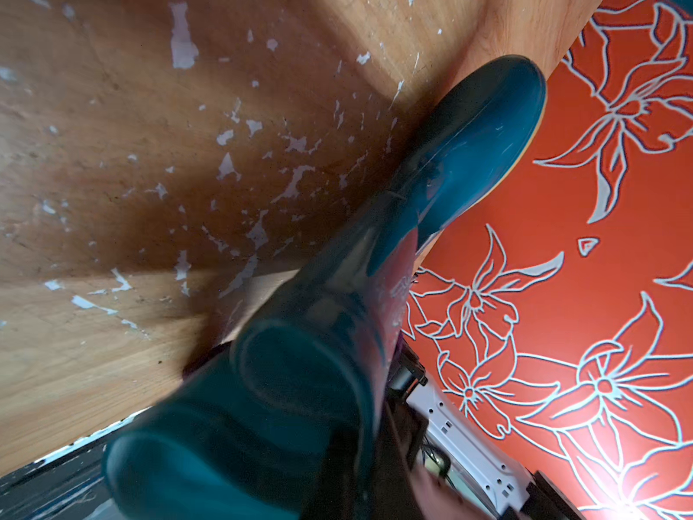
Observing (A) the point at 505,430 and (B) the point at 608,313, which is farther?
(A) the point at 505,430

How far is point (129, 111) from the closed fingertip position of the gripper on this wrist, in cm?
12.8

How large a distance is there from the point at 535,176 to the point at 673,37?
12.20 inches

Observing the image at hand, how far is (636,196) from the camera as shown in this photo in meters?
0.546

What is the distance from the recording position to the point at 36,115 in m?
0.091

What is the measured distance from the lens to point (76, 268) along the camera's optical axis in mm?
128

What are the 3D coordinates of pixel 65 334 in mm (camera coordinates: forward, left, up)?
(143, 129, -32)

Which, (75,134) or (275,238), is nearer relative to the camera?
(75,134)

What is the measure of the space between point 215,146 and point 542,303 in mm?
734

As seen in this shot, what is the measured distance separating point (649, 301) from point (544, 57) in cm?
48.9

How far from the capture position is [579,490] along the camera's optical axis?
0.640m

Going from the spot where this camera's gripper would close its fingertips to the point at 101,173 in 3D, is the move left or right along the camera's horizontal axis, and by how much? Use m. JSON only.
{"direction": "left", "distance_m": 0.096}

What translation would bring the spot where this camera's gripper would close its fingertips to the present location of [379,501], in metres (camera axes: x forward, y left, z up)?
(-0.034, -0.002, 0.001)

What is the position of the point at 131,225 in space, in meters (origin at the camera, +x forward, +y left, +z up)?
(0.133, 0.094, 0.014)

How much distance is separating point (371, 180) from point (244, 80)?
0.155m

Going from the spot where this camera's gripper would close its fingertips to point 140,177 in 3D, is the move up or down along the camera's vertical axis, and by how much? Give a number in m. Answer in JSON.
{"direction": "up", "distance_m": 0.080}

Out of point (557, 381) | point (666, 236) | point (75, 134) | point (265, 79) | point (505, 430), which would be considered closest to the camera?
point (75, 134)

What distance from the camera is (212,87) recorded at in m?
0.121

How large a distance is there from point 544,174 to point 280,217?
66.1 centimetres

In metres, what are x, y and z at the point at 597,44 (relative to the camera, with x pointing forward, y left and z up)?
(0.555, -0.514, 0.412)

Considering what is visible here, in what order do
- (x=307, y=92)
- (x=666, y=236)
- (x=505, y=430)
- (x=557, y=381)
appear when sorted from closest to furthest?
(x=307, y=92) < (x=666, y=236) < (x=557, y=381) < (x=505, y=430)

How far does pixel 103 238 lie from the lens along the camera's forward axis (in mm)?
128

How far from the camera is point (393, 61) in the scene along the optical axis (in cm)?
19.0

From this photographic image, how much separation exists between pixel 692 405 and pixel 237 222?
0.856m

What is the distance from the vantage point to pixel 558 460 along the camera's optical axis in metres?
0.657

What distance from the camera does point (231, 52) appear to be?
11.8 centimetres

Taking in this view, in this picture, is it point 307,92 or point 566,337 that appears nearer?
point 307,92
